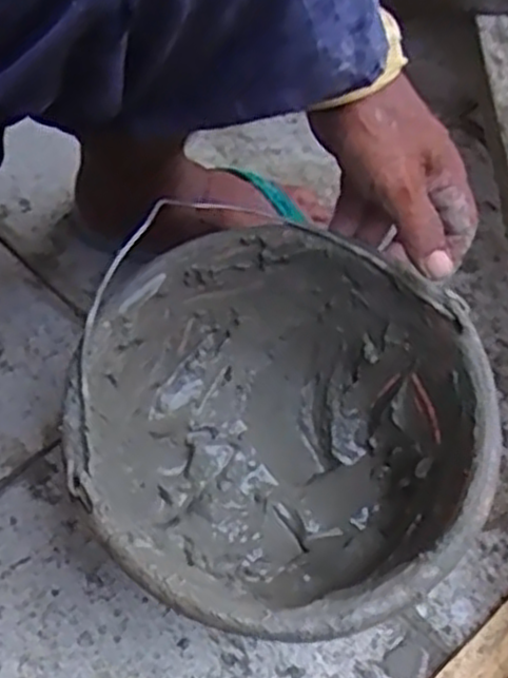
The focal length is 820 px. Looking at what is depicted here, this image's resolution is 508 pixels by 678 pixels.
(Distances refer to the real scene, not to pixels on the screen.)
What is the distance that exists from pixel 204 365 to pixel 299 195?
0.215 metres

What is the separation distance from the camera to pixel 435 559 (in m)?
0.408

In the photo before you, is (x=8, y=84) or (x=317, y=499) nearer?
(x=8, y=84)

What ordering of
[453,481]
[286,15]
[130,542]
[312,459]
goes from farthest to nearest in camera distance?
[312,459] > [453,481] > [130,542] > [286,15]

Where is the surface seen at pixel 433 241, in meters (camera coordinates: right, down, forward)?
(0.102, -0.055, 0.467)

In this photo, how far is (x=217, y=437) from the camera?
21.90 inches

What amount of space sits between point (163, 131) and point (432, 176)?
0.565ft

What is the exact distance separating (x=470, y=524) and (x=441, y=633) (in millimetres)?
166

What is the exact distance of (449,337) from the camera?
480 millimetres

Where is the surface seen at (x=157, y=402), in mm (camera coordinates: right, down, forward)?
(-64, 42, 543)

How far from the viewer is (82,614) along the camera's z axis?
0.544m

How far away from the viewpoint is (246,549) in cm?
52.3

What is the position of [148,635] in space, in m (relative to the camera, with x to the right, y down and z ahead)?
(-0.071, 0.199, 0.536)

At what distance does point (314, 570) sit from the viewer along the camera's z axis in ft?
1.728

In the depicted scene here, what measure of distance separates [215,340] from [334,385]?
9.1 cm

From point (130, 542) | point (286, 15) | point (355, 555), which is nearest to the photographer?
point (286, 15)

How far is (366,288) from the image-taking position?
520mm

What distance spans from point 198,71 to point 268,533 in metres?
0.318

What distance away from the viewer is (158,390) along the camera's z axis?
543mm

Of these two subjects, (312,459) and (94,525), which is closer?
(94,525)

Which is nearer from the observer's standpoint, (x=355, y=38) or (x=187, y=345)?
(x=355, y=38)

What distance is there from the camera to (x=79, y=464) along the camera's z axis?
0.423m

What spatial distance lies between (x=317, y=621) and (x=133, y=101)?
0.253 metres
